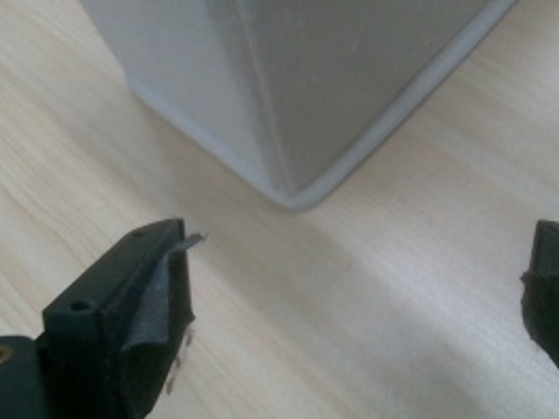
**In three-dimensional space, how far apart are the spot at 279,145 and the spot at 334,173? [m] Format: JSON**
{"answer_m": 0.033}

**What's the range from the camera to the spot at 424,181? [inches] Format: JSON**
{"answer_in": 6.2}

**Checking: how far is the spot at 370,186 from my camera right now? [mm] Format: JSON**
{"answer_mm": 161}

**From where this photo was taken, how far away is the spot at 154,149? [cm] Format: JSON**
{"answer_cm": 18.4}

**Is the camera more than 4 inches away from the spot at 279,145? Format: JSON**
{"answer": true}

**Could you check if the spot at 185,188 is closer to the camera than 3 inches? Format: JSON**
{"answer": false}

